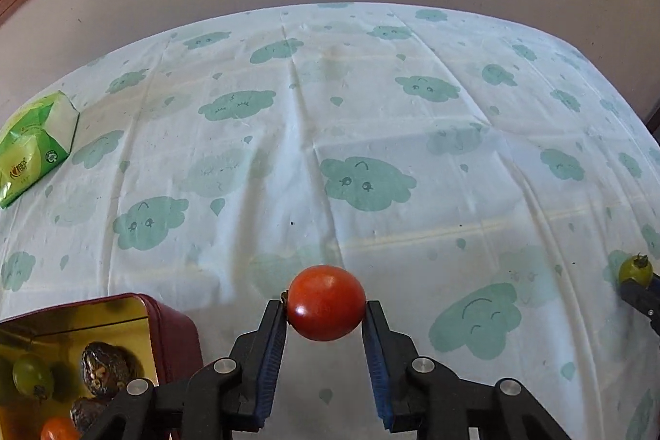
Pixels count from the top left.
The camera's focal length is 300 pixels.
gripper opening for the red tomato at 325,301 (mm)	29
